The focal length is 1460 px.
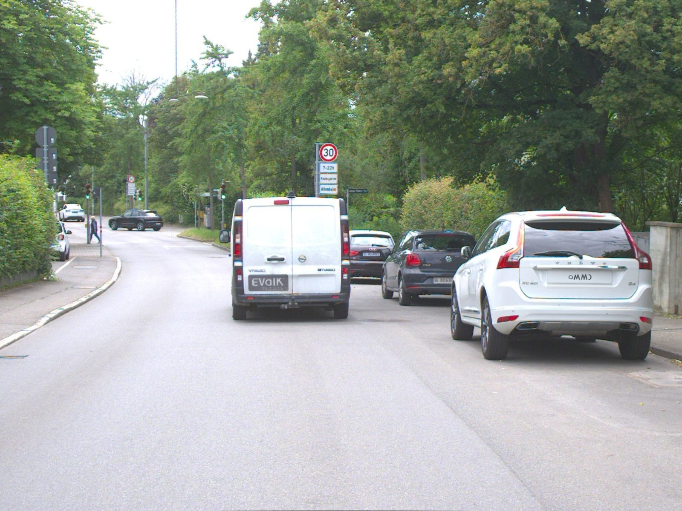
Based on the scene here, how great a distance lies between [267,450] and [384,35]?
21.4m

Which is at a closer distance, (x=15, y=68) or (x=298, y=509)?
(x=298, y=509)

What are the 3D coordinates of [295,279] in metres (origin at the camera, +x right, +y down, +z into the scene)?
(-0.68, 0.35, 21.89)

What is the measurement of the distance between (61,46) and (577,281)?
172 feet

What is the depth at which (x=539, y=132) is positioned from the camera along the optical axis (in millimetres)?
27847

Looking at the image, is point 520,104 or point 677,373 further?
point 520,104

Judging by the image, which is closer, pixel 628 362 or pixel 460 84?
pixel 628 362

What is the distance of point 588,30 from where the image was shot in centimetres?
2729

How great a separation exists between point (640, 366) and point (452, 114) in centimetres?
1426

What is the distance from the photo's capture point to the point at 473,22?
27.4m

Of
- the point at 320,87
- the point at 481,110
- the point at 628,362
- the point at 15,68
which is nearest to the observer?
the point at 628,362

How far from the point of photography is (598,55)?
28551mm

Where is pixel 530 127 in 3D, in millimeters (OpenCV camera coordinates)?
(3638, -2445, 28133)

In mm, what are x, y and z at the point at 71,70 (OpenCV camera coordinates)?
(-11182, -7662, 60559)

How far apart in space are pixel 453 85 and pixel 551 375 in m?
14.1

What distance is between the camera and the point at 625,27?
81.2 feet

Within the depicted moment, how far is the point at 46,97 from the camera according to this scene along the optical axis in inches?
2340

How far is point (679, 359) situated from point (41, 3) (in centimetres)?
4827

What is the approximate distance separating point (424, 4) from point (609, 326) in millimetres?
13559

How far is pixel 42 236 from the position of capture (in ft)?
112

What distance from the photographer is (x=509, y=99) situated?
2930cm

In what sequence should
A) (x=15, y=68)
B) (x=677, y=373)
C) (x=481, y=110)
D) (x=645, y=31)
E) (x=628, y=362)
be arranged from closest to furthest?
(x=677, y=373) → (x=628, y=362) → (x=645, y=31) → (x=481, y=110) → (x=15, y=68)

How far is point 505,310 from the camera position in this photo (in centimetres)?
1584
